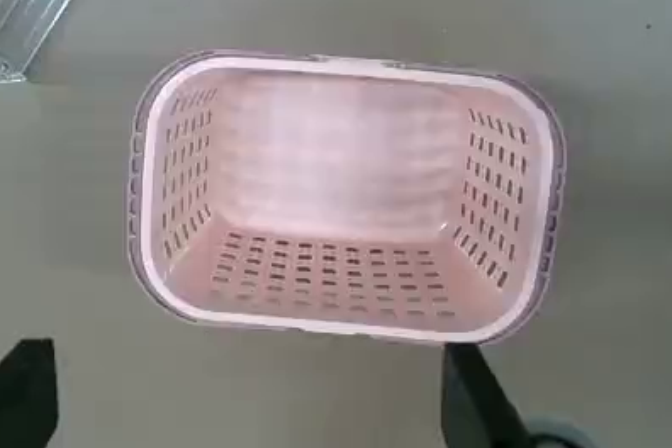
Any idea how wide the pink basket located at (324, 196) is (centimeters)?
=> roughly 20cm
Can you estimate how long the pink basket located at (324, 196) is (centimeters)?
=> I'd say 30cm.
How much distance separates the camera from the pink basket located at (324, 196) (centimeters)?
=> Its depth is about 63cm.
